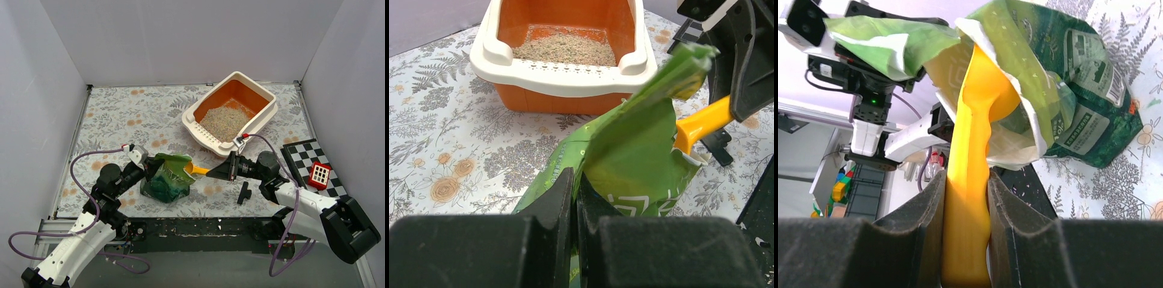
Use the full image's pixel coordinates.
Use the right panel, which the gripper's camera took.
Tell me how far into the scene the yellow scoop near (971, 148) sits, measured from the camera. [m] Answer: 0.14
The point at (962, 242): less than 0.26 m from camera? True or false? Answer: true
